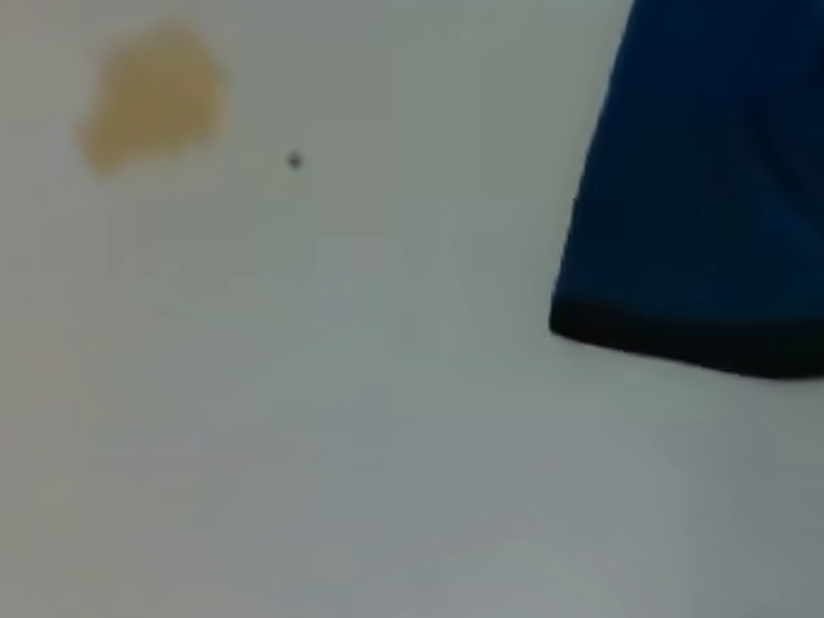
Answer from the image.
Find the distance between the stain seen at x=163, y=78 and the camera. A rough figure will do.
47 centimetres.
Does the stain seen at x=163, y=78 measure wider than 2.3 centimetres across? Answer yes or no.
Yes.
